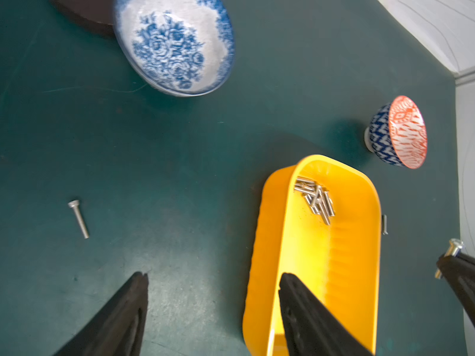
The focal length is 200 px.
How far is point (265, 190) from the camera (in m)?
0.257
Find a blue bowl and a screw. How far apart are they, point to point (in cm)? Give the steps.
Blue bowl: at (174, 36), depth ~ 22.3 cm
Screw: at (73, 204), depth ~ 18.2 cm
Difference in the image plane ~ 19.0 cm
Depth difference = 22.3 - 18.2 = 4.1 cm
Straight-line distance = sqrt(difference in the image plane**2 + depth difference**2) = sqrt(19.0**2 + 4.1**2) = 19.4 cm
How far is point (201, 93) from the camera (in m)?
0.189
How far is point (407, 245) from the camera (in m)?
0.388
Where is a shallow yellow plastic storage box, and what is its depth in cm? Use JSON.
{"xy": [331, 255], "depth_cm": 29.9}
